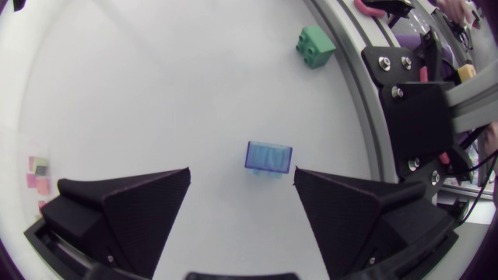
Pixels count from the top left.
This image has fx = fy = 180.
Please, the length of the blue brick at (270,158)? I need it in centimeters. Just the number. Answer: 3.1
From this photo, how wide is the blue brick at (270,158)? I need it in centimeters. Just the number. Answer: 1.9
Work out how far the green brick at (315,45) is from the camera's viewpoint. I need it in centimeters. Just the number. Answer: 13.4
